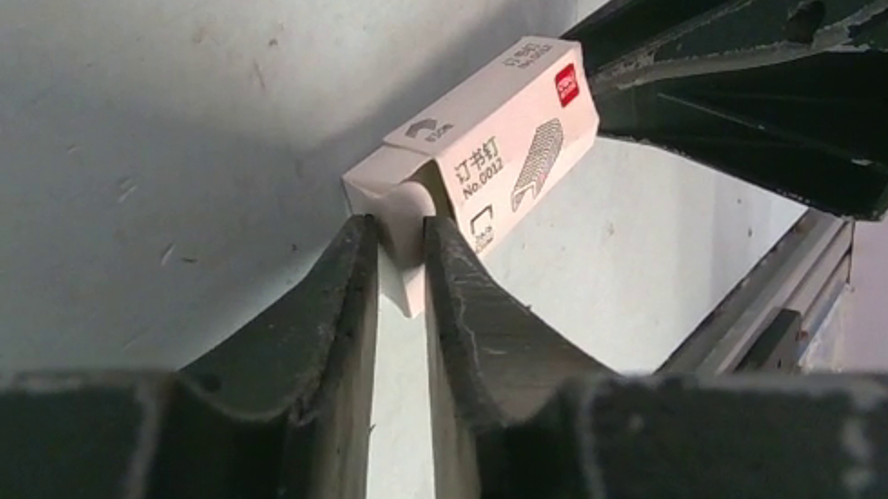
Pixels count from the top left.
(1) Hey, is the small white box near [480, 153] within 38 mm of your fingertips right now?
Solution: Yes.
